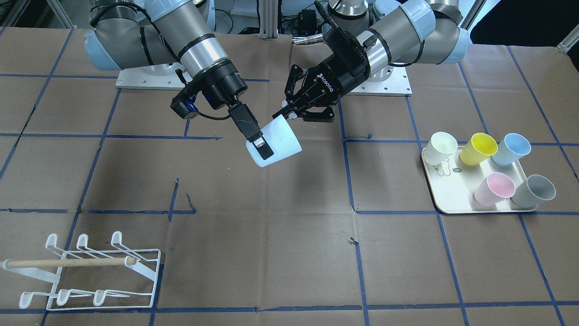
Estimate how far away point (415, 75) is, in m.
1.14
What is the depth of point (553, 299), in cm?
77.5
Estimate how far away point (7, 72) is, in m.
1.06
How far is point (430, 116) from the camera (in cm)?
104.7
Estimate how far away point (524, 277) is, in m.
0.80
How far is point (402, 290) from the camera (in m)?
0.77
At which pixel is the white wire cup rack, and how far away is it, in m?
(121, 277), 0.752 m
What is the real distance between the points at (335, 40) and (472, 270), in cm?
67.9
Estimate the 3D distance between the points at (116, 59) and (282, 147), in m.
0.36
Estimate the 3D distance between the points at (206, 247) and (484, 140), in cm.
84.5
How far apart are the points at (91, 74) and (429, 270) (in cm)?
120.2
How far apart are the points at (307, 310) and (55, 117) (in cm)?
93.9
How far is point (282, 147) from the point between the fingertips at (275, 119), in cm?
6.3
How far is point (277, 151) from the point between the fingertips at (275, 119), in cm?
6.8
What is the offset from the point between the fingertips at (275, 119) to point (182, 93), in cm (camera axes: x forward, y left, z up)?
-5.3, 15.5, 3.7
